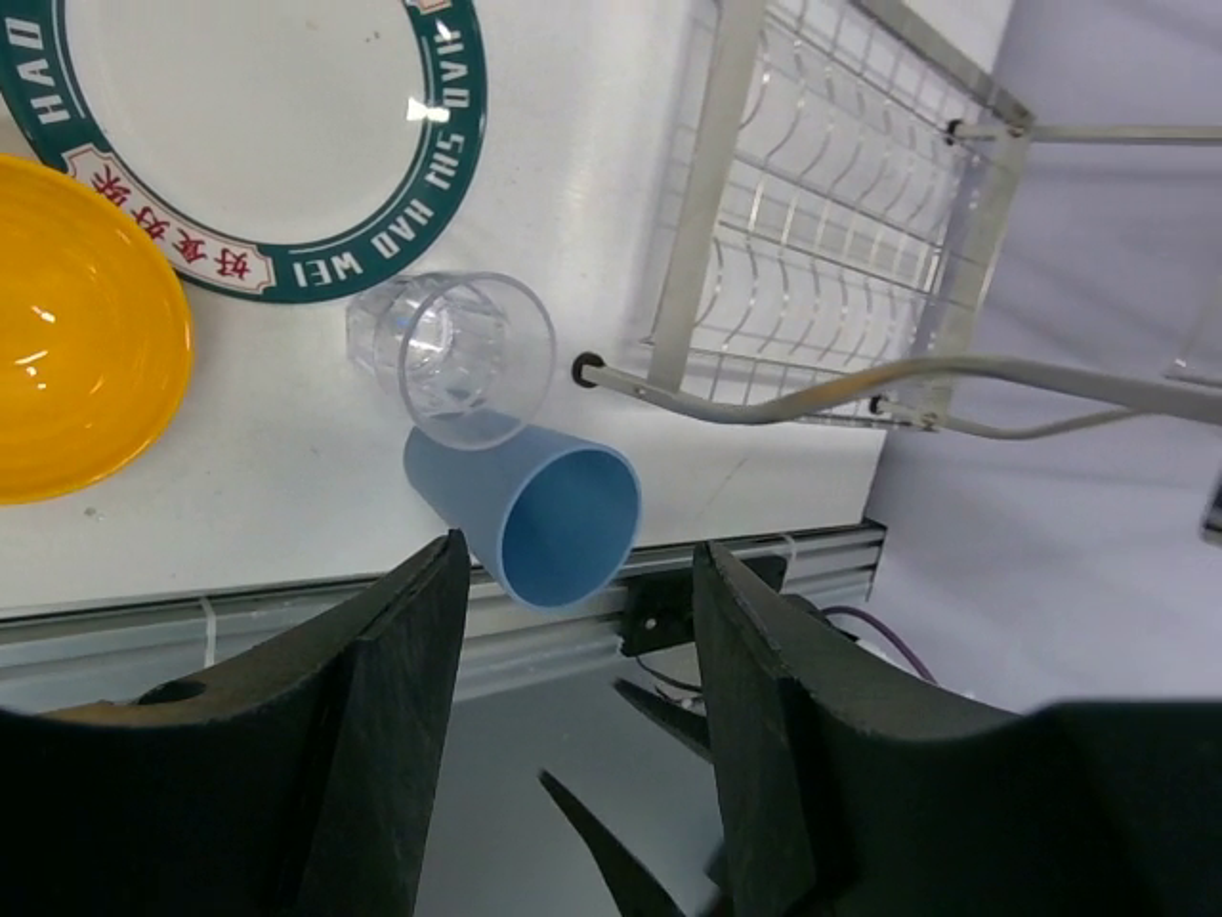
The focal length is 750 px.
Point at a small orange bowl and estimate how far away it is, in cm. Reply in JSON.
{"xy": [96, 316], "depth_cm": 30.3}
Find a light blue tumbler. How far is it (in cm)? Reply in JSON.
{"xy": [545, 505], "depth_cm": 43.5}
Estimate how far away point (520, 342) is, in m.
0.384
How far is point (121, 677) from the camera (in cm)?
37.2
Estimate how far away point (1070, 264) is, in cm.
68.9
